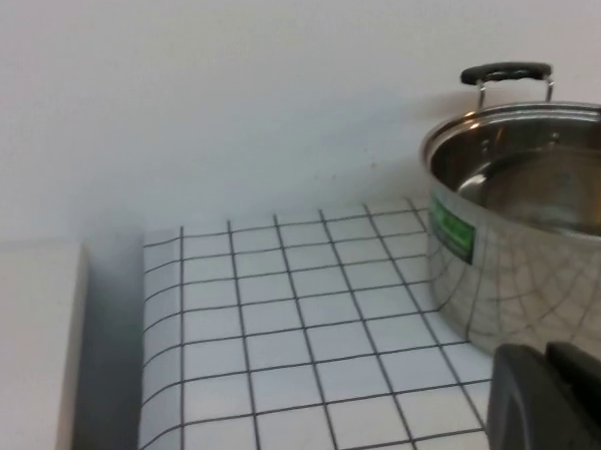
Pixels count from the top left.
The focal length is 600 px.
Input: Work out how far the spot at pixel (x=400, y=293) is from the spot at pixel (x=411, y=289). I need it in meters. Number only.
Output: 0.01
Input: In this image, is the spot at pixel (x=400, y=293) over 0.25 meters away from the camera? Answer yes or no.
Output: yes
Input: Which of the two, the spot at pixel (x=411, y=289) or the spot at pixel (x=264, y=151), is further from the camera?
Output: spot at pixel (x=264, y=151)
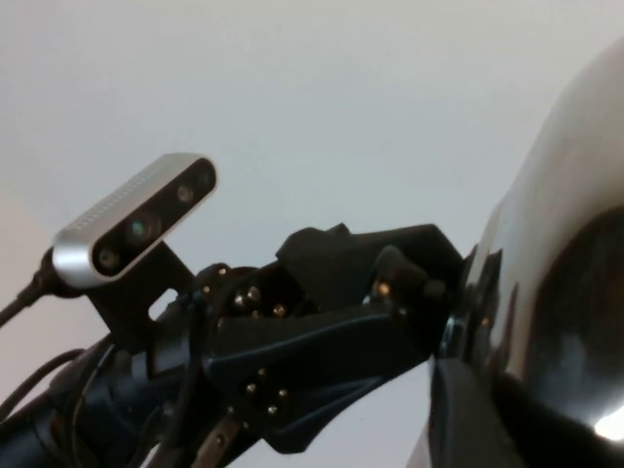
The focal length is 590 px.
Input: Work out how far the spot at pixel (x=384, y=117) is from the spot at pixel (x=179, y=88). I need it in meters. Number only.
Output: 0.29
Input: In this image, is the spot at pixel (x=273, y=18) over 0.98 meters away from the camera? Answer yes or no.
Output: no
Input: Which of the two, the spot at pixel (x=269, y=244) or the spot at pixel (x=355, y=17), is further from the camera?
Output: spot at pixel (x=269, y=244)
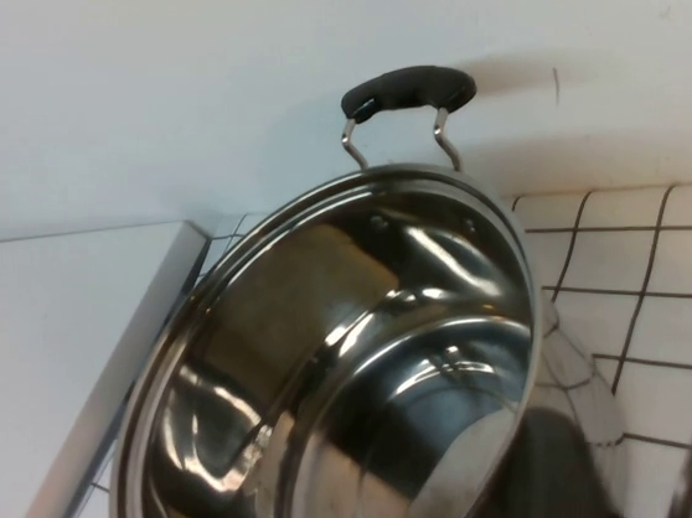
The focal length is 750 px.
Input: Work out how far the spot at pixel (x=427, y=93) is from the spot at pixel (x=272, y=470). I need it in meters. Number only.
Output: 0.24
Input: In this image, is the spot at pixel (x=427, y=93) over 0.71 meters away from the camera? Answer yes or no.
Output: no
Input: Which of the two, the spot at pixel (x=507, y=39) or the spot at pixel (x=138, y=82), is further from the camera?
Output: spot at pixel (x=138, y=82)
